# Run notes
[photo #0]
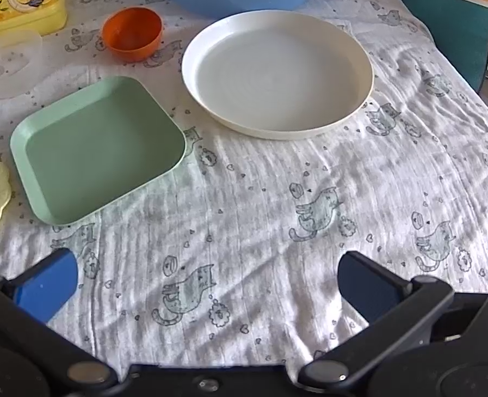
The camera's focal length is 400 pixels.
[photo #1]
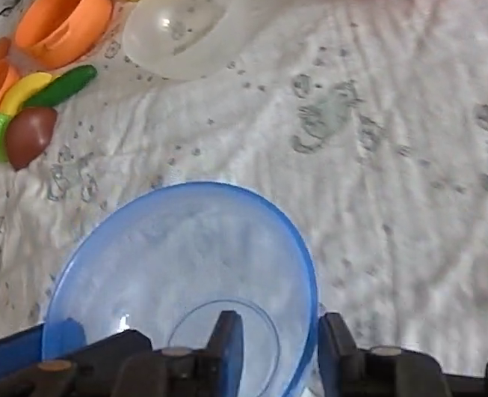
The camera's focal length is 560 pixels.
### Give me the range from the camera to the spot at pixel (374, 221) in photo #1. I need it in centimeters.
25.7cm

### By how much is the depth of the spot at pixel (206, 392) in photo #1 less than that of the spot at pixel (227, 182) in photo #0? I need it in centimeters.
22.2cm

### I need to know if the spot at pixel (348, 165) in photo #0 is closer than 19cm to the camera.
Nope

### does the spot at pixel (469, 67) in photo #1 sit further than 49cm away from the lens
Nope

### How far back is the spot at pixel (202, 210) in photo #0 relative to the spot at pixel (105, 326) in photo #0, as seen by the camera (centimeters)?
5.0cm

